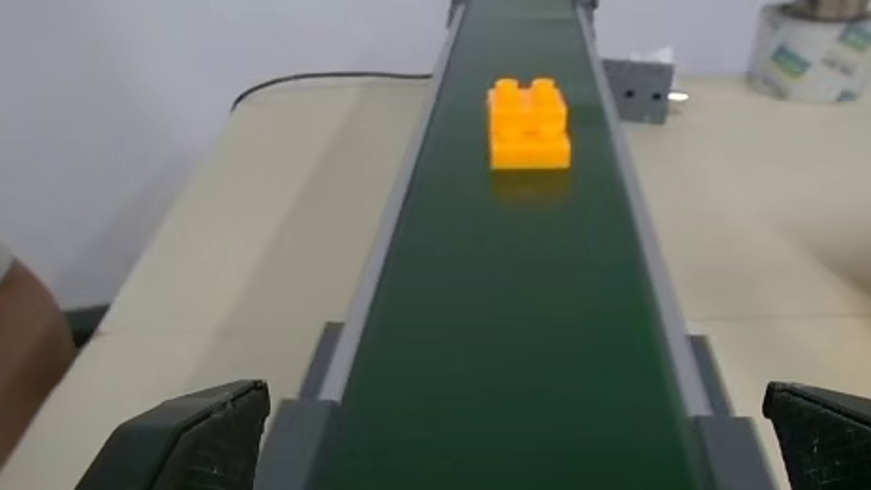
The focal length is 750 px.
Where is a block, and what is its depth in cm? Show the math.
Position in the image: (530, 122)
Edge pixels: (487, 123), (567, 123)
Apparent size = 567 - 487 = 80 px
Physical size ≈ 3.1 cm
Depth = focal length * physical size / apparent size = 750 * 3.1 / 80 = 29.1 cm
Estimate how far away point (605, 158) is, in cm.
27.9
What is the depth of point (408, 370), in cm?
17.5
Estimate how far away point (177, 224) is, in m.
0.433
